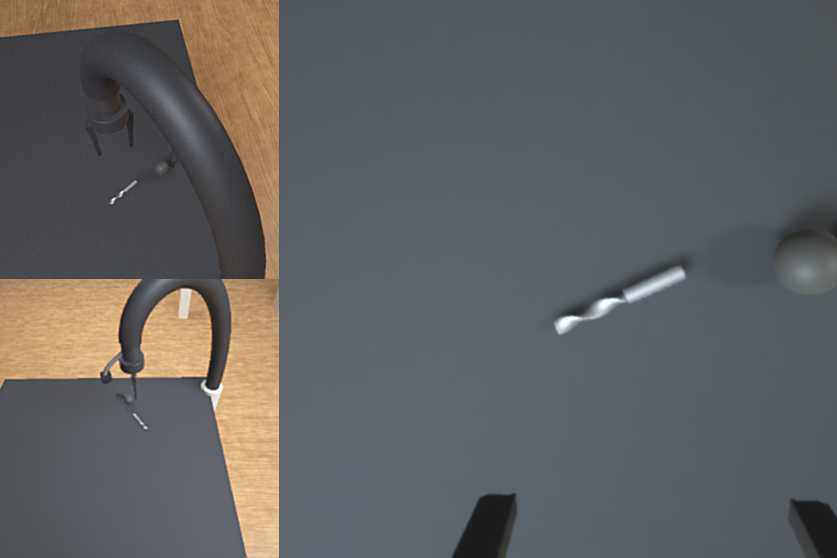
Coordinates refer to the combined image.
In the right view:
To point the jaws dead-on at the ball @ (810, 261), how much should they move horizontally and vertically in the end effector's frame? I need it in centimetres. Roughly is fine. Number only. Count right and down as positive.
10, -2
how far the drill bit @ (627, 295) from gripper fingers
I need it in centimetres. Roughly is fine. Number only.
18
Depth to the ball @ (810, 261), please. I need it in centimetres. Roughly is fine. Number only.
24
